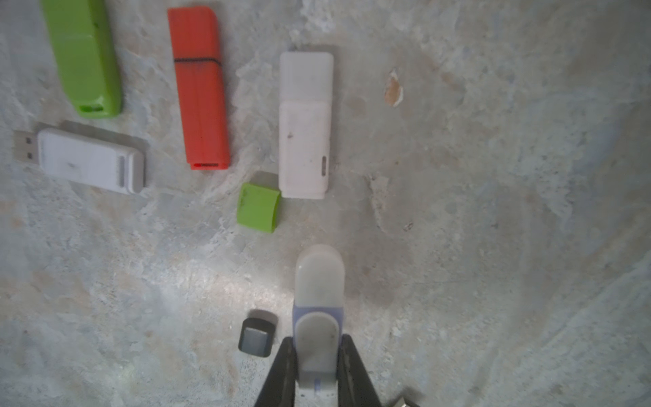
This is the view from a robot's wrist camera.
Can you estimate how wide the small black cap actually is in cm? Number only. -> 1.7
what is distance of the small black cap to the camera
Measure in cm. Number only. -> 11.9
